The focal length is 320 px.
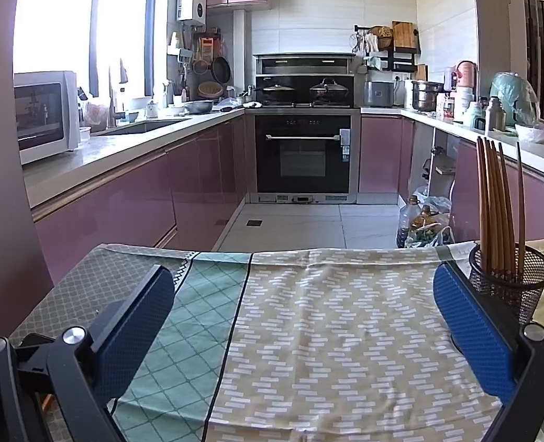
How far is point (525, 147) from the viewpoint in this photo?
0.783m

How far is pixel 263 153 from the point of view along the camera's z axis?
2501 mm

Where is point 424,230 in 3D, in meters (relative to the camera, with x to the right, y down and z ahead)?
(0.757, 0.063, 1.491)

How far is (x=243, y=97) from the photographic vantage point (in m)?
2.630

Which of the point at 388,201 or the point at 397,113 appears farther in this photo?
the point at 388,201

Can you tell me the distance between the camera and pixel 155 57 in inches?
83.32

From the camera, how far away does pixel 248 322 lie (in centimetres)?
34.0

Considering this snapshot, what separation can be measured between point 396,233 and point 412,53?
1.712m

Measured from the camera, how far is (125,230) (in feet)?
2.963

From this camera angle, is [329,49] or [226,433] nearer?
[226,433]

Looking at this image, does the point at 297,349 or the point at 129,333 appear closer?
the point at 129,333

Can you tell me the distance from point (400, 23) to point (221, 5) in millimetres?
1640

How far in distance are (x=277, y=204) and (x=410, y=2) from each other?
7.427 ft

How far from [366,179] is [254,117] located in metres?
1.015

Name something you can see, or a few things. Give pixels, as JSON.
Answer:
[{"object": "holder", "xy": [513, 281]}]

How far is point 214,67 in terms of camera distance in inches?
104.05

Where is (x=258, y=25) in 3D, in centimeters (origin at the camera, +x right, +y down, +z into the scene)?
(-16.1, -177.7, 258.1)

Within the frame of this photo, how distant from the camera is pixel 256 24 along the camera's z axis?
101.41 inches
